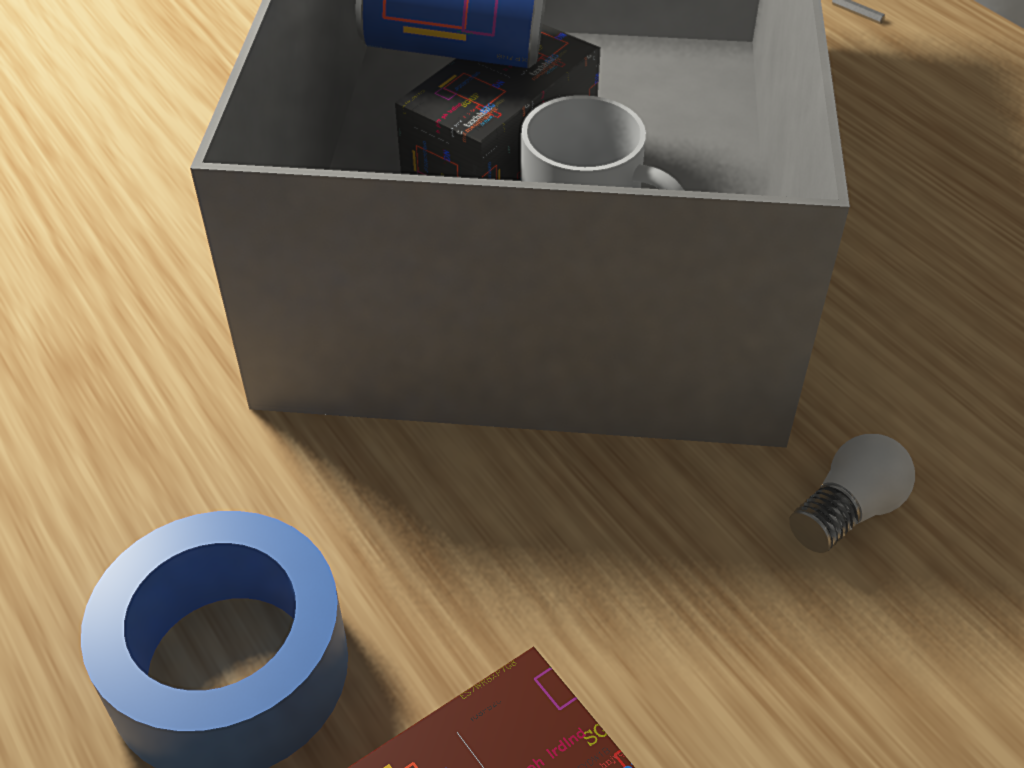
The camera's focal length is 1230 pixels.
What's the range from the camera to pixel column 566, row 389? Don't use digits. Answer: twenty-six inches
How far is the bulb at column 854, row 490 away from pixel column 66, row 531? Don't use digits. Answer: sixteen inches
How far away from the viewer does the bulb at column 854, row 490 sit? Don't use digits. Answer: twenty-four inches
I'd like the distance from the camera to pixel column 678, row 32. Don't use digits. Answer: thirty-seven inches
